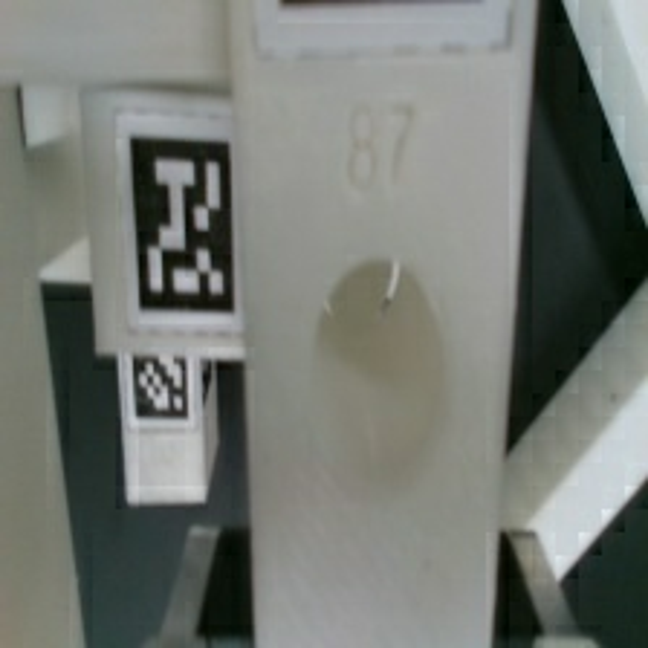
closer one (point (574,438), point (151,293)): point (151,293)
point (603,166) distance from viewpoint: 19 cm
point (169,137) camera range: 9 cm
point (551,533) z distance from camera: 18 cm
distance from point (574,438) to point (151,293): 17 cm
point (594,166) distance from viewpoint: 19 cm
